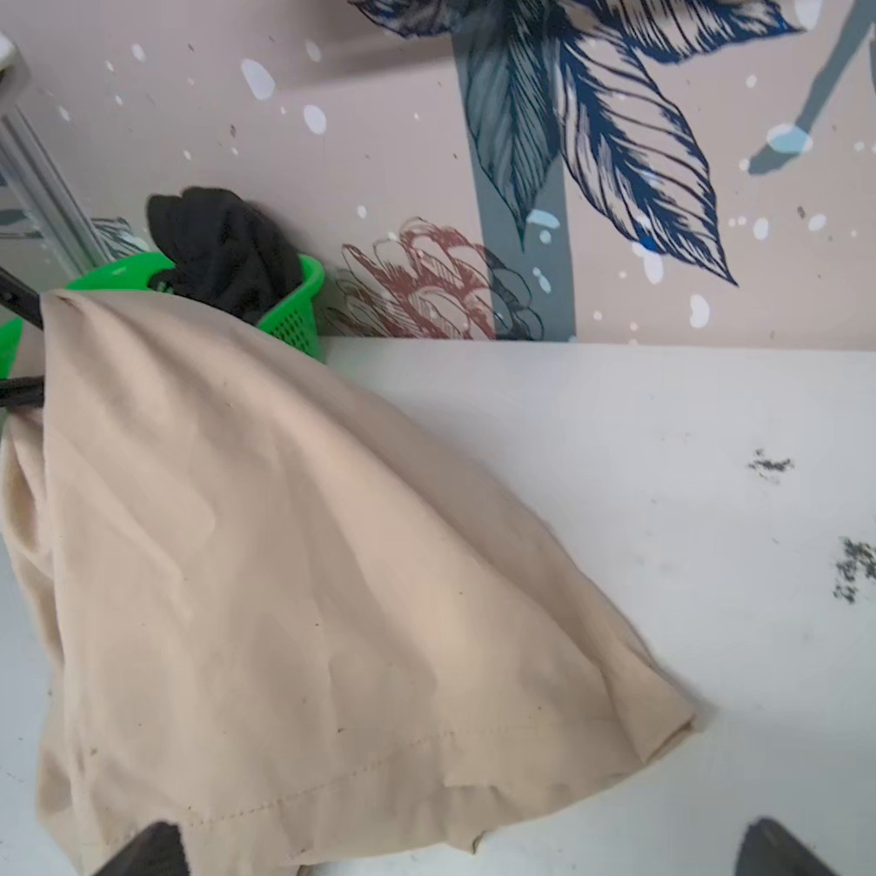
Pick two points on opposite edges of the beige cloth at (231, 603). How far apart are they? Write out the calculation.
Physical size ≈ 24.8 cm
Edge pixels: (47, 386), (434, 842)
Size in the image = √((434 - 47)² + (842 - 386)²) = 598 px
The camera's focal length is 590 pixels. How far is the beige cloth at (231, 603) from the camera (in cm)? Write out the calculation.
Depth = focal length · physical size / size in the image = 590 · 24.8 / 598 = 24.5 cm
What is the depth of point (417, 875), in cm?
28.8
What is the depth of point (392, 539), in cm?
26.4
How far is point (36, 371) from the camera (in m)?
0.242
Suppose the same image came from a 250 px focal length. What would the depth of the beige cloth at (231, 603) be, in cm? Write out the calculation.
Depth = focal length · physical size / size in the image = 250 · 24.8 / 598 = 10.4 cm
